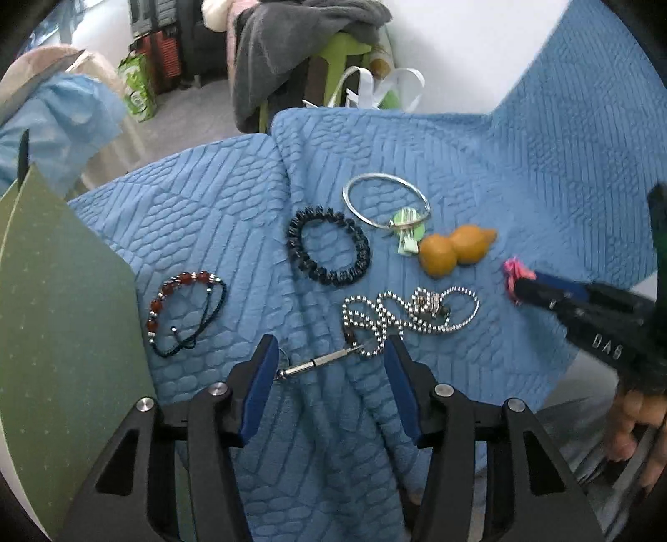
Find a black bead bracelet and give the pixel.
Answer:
(328,247)

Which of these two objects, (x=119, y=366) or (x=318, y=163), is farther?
(x=318, y=163)

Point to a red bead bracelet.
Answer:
(184, 311)

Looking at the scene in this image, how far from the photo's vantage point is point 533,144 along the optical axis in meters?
0.248

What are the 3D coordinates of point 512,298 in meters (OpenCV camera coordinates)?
(0.149, 0.019, 0.172)

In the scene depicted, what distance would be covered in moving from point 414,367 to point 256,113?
82.8 centimetres

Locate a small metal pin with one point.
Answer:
(323, 361)

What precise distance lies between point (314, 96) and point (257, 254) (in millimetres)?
637

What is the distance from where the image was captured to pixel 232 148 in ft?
0.650

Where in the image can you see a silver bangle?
(386, 200)

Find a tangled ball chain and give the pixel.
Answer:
(411, 311)

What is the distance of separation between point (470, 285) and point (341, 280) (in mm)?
100

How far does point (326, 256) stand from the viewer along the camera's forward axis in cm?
15.8

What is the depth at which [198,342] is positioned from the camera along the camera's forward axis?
130 millimetres

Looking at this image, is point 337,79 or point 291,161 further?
point 337,79

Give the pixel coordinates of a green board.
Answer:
(63, 334)

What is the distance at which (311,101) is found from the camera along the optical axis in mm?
598

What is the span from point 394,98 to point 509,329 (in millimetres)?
705

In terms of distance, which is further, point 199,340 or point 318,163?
point 318,163

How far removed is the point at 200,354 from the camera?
12.7cm

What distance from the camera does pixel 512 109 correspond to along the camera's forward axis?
10.05 inches

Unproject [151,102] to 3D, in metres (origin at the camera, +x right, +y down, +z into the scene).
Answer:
(-0.889, -0.856, 0.815)

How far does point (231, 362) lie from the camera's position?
0.419 feet
